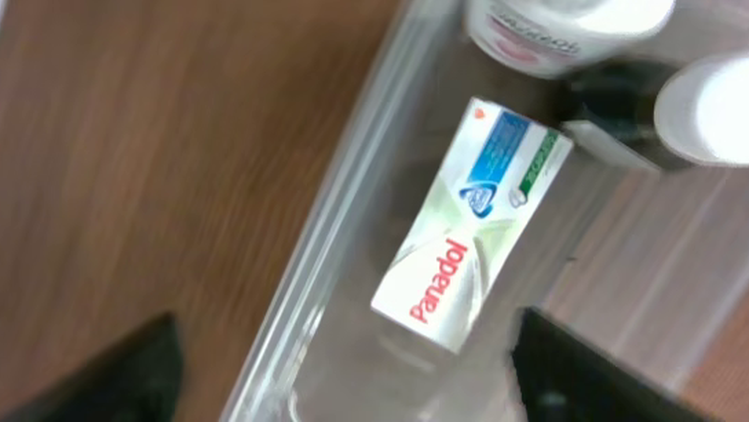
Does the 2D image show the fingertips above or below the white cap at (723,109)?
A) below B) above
A
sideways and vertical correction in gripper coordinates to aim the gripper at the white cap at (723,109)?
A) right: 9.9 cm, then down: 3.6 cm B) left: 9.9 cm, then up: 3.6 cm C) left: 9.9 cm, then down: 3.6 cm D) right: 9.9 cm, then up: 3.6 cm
D
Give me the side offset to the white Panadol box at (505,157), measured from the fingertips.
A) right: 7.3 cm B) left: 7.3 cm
A
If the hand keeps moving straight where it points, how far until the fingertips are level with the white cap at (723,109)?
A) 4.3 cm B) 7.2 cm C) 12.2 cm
A
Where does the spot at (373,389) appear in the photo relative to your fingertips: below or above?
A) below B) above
A
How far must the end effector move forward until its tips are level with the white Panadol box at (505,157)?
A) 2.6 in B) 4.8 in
B
